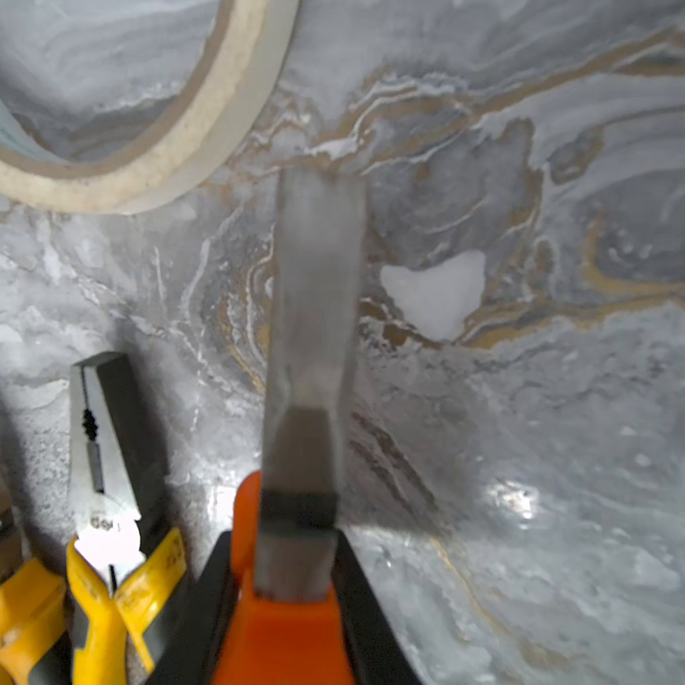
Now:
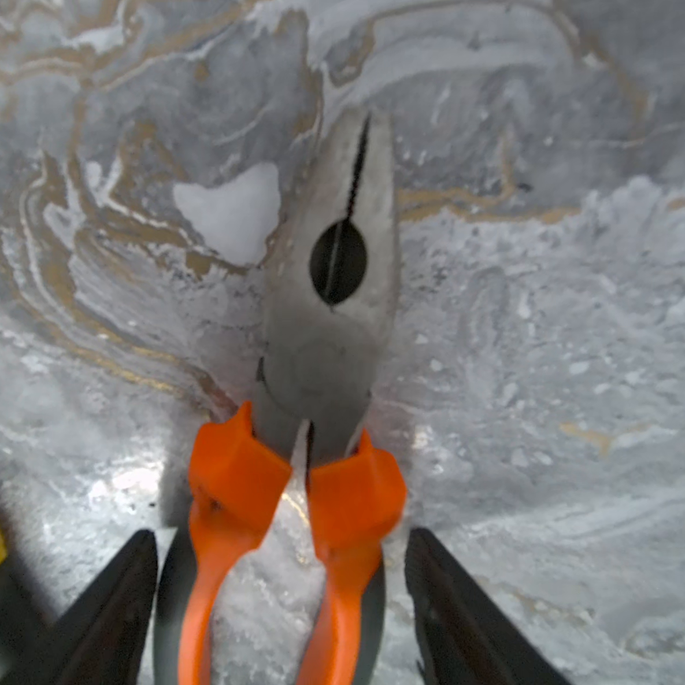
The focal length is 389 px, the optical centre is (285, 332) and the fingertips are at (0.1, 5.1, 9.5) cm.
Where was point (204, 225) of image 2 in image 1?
[405, 302]
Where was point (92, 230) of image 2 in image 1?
[303, 301]
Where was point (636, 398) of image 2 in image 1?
out of view
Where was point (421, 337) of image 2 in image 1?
[627, 429]
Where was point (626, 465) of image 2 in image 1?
out of view
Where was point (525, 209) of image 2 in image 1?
out of view
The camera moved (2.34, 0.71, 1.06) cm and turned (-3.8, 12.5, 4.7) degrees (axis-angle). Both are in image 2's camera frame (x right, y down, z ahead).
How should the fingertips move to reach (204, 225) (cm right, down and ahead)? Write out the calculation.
Same point in image 1: (405, 302)
Lens distortion: small
Without the rotation = (405, 302) rotated by (3.8, -12.5, -4.7) degrees = (313, 272)
Disparity in x = 313 − 204 = 109 px
Pixels from centre = 313 − 285 = 28 px
Depth = (focal length × move right − pixels from centre × move ahead) / disparity = (389 × 2.34 − 28 × 1.06) / 109 = (910.26 − 29.68) / 109 = 880.58 / 109 = 8.1 cm
Right of the camera = (x − centre x) × depth / focal length = (204 − 285) × 8.1 / 389 = -1.7 cm
Down from the camera = (y − centre y) × depth / focal length = (225 − 332) × 8.1 / 389 = -2.2 cm
Offset = (right, down, depth) − fingertips = (-1.7, -2.2, 8.1) − (0.1, 5.1, 9.5) = (-1.8, -7.3, -1.4) cm
If I closed now, would that point be between the fingertips? no
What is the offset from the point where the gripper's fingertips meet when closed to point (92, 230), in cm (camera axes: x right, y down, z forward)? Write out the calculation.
Same point in image 1: (303, 301)
Lens distortion: small
Without the rotation = (303, 301) rotated by (3.8, -12.5, -4.7) degrees = (214, 276)
Disparity in x = 214 − 92 = 122 px
Pixels from centre = 214 − 285 = -71 px
Depth = (focal length × move right − pixels from centre × move ahead) / disparity = (389 × 2.34 − (-71) × 1.06) / 122 = (910.26 − (-75.26)) / 122 = 985.52 / 122 = 8.1 cm
Right of the camera = (x − centre x) × depth / focal length = (92 − 285) × 8.1 / 389 = -4.0 cm
Down from the camera = (y − centre y) × depth / focal length = (230 − 332) × 8.1 / 389 = -2.1 cm
Offset = (right, down, depth) − fingertips = (-4.0, -2.1, 8.1) − (0.1, 5.1, 9.5) = (-4.1, -7.2, -1.4) cm
If I closed now, would that point be between the fingertips? no
